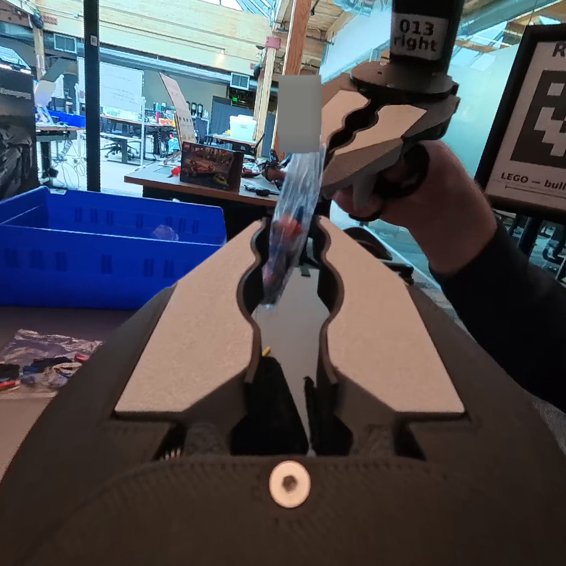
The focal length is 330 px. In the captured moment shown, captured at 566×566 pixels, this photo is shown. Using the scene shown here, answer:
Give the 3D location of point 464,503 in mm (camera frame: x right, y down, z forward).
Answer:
(26, 31, 49)

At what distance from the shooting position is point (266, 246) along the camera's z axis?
0.418 feet

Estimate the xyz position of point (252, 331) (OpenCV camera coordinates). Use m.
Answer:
(-0.007, 0.011, 0.081)

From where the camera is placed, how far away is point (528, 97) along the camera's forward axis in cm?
54.5

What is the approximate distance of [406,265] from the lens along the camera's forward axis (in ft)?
1.947

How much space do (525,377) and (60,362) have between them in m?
0.466

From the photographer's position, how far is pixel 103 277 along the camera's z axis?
1.316 ft

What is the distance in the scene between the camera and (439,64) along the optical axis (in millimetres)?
224

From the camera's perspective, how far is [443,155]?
0.247m

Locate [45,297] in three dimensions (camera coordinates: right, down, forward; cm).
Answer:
(-28.0, 1.2, 40.2)

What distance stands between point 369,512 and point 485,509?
0.054ft

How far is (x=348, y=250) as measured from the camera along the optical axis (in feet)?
0.356

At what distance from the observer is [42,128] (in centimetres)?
267.4

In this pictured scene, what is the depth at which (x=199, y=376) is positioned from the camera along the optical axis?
72mm

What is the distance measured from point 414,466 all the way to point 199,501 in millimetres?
32
